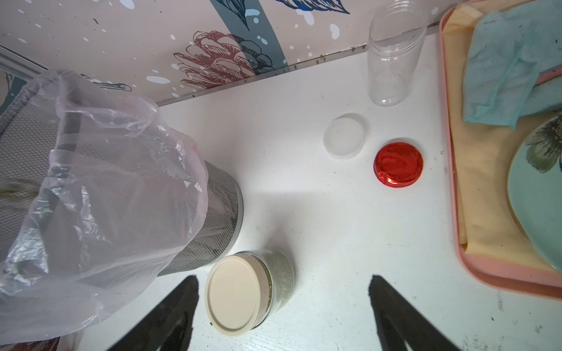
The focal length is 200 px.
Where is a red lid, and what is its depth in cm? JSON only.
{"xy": [398, 163], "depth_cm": 29.0}
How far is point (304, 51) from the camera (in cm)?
42.8
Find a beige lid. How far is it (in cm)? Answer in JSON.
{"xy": [243, 295], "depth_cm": 22.5}
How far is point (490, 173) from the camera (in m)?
0.24
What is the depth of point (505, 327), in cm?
21.7
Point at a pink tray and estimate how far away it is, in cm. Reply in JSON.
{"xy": [447, 91], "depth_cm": 29.1}
